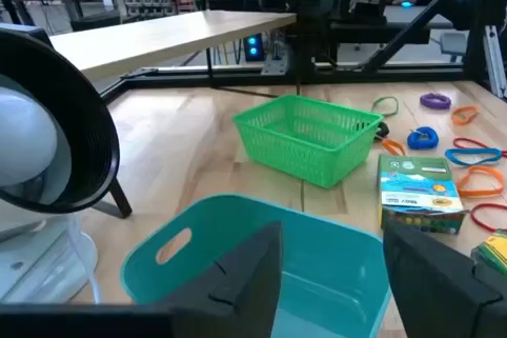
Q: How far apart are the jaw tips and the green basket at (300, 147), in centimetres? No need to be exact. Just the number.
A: 24
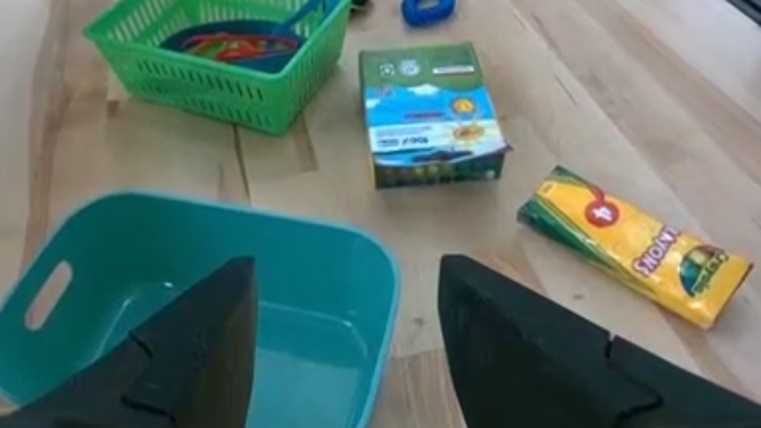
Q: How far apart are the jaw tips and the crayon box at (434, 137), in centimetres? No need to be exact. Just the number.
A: 25
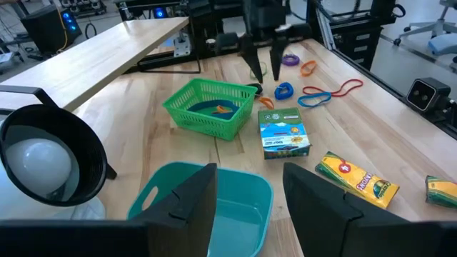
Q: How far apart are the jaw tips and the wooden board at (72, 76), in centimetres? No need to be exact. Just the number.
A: 38
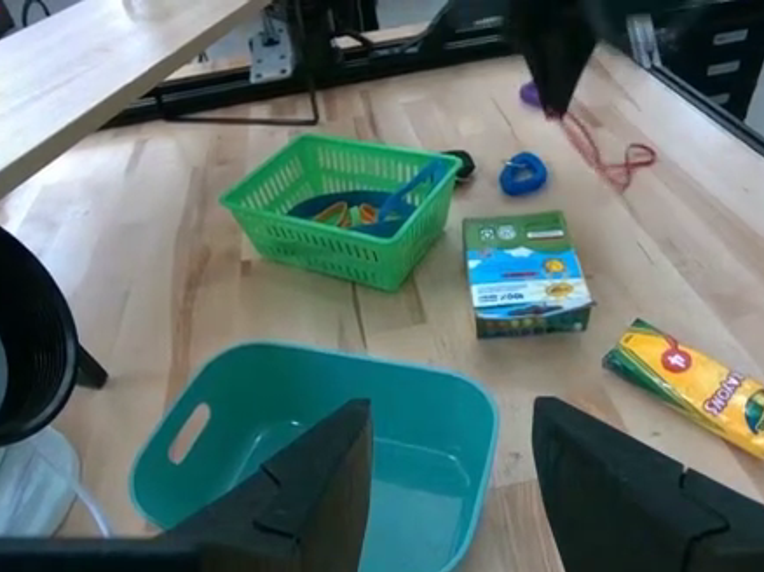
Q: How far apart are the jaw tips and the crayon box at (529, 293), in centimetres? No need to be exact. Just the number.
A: 25
